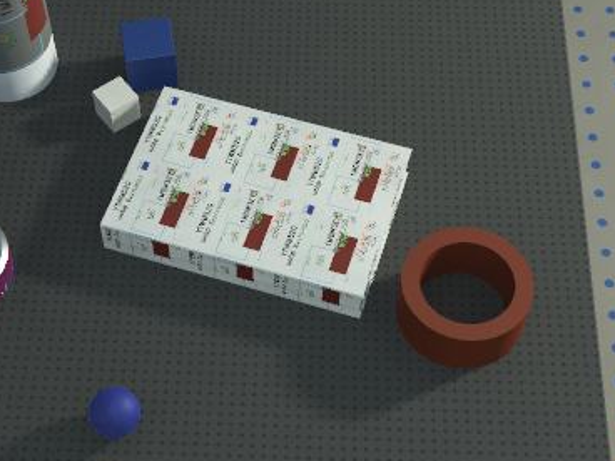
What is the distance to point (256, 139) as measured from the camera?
3.706 feet

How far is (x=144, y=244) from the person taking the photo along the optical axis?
108.2cm

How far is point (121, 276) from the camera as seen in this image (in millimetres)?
1091

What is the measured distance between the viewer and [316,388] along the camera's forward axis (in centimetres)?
103.9

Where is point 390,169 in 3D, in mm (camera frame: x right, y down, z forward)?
(70, -52, 1115)

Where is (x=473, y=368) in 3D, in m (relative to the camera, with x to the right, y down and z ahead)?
(0.134, 0.111, 1.052)

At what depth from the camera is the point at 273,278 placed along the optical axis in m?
1.063

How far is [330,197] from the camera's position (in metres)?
1.098

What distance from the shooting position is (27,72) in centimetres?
116.8

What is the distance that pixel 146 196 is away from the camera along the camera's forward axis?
1.094 m

